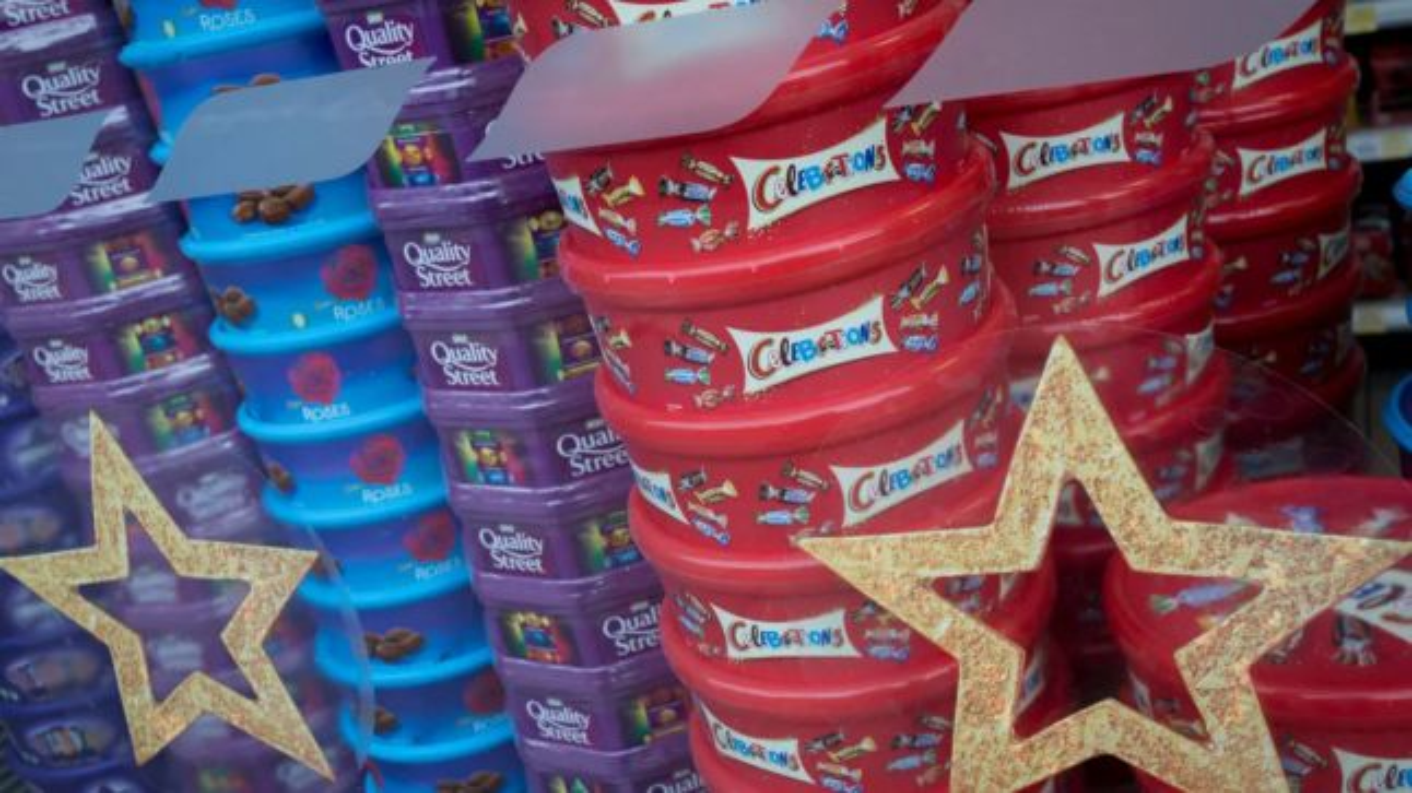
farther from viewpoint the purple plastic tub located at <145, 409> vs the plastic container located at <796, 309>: purple plastic tub
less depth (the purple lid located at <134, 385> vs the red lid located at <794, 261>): red lid
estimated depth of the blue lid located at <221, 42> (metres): 1.676
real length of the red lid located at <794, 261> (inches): 10.3
